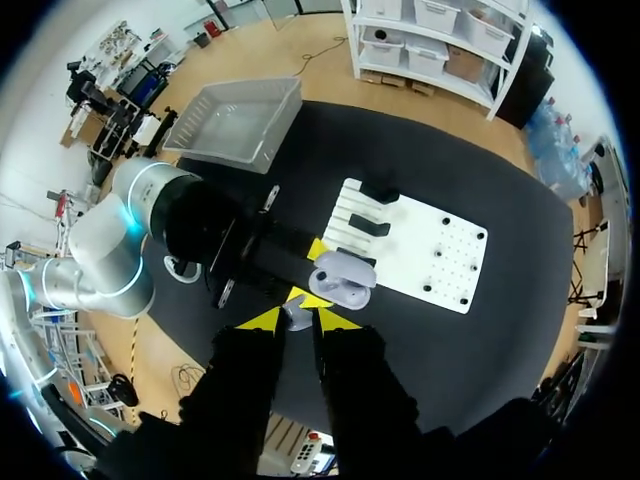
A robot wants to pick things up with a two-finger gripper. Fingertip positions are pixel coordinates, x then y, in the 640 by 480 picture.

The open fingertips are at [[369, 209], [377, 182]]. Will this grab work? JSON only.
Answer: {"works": true}

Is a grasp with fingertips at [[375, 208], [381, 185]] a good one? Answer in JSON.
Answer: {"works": true}

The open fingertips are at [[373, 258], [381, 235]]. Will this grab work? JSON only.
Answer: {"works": false, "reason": "finger_hits_object"}

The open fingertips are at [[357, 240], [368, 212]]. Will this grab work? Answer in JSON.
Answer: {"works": true}

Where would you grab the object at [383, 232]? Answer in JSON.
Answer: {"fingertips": [[364, 239], [372, 217]]}

